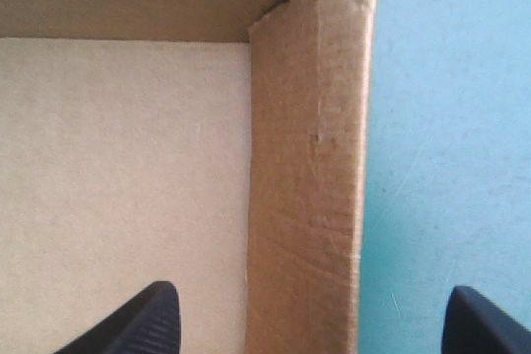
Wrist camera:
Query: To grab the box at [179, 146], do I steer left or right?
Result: left
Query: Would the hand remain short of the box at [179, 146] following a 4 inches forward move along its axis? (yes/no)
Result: yes
